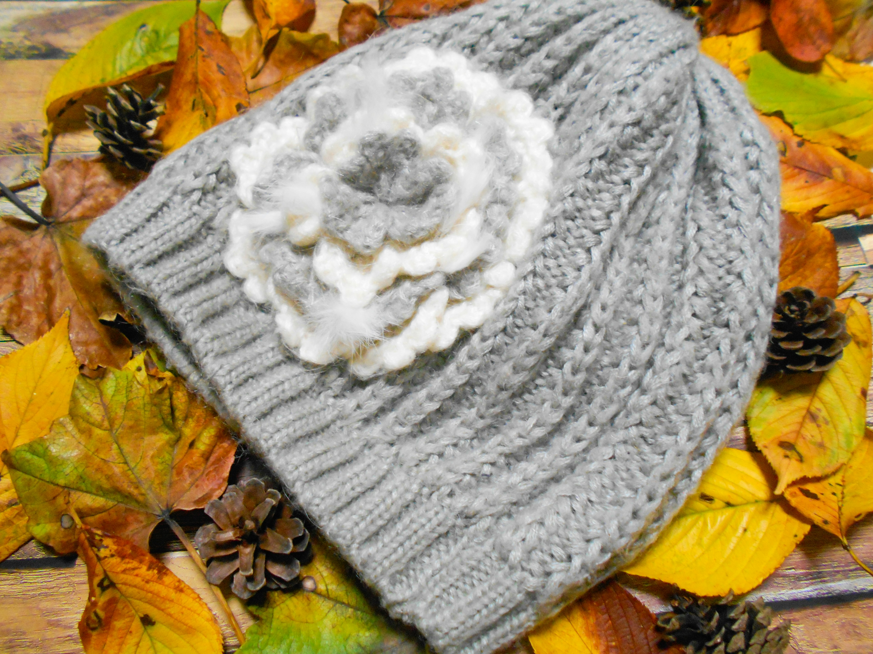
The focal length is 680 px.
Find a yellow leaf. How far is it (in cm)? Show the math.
Position in the image: (725, 531)
Edge pixels: (668, 582), (774, 480)
Size in the image = sqrt((774 - 668)**2 + (582 - 480)**2) = 147 px
Real size ~ 5.7 cm
Depth = focal length * real size / size in the image = 680 * 5.7 / 147 = 26.4 cm
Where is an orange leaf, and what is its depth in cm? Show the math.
Position in the image: (201, 84)
Edge pixels: (185, 143), (213, 23)
Size in the image = sqrt((213 - 185)**2 + (143 - 23)**2) = 123 px
Real size ~ 5.5 cm
Depth = focal length * real size / size in the image = 680 * 5.5 / 123 = 30.4 cm
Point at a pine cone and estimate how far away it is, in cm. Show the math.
Position in the image: (252, 540)
Edge pixels: (221, 498), (288, 587)
Size in the image = sqrt((288 - 221)**2 + (587 - 498)**2) = 111 px
Real size ~ 4.3 cm
Depth = focal length * real size / size in the image = 680 * 4.3 / 111 = 26.3 cm
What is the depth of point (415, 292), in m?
0.242
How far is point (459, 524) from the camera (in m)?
0.251
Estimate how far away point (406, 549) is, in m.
0.252
